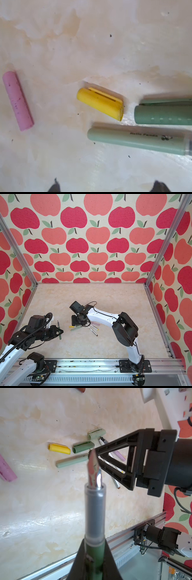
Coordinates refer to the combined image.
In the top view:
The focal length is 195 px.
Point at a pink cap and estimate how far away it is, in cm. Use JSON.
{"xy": [17, 101], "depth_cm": 19.7}
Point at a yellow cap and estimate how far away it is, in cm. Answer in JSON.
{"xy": [100, 103], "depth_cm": 15.8}
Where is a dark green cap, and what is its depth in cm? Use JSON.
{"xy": [178, 111], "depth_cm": 13.5}
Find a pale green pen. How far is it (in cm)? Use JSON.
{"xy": [157, 142], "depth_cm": 14.8}
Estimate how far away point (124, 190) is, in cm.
17.7
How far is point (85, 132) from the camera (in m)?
0.182
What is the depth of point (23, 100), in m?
0.201
